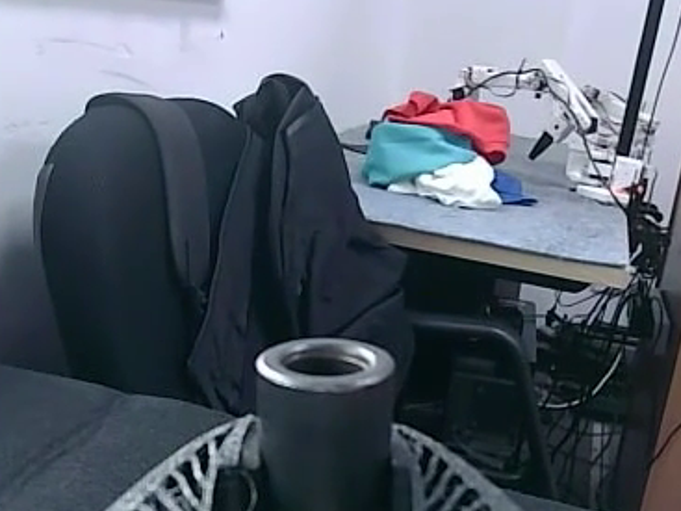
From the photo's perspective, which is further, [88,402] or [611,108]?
[611,108]

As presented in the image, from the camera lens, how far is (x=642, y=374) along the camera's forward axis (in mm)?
1251

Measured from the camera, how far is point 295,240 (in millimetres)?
738

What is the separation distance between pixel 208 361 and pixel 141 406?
19.1 cm

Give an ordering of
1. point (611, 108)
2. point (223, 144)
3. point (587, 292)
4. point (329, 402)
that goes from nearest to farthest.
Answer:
point (329, 402) < point (223, 144) < point (611, 108) < point (587, 292)

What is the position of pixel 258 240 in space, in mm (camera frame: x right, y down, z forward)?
(-70, -13, 726)

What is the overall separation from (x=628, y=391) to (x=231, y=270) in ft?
3.003

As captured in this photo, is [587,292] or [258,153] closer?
[258,153]

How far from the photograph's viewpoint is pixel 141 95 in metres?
0.657

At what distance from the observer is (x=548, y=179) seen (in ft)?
3.761

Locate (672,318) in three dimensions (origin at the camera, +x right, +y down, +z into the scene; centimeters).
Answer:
(44.5, 8.4, 110.2)

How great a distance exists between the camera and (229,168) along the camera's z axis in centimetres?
70.8

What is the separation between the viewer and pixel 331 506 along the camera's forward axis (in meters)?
0.116

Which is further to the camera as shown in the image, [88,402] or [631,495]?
[631,495]

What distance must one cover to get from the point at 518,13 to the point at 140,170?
41.61 inches

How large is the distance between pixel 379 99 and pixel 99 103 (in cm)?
97.5

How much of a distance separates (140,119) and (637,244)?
0.767 m

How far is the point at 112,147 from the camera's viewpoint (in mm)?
598

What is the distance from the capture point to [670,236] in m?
1.198

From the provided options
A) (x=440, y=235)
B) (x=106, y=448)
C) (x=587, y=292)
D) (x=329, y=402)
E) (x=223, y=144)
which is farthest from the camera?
(x=587, y=292)

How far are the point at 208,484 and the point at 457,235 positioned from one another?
0.756 m

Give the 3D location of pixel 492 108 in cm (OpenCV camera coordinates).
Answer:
(18.6, -17.9, 103.0)

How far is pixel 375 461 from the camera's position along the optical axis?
0.117 metres
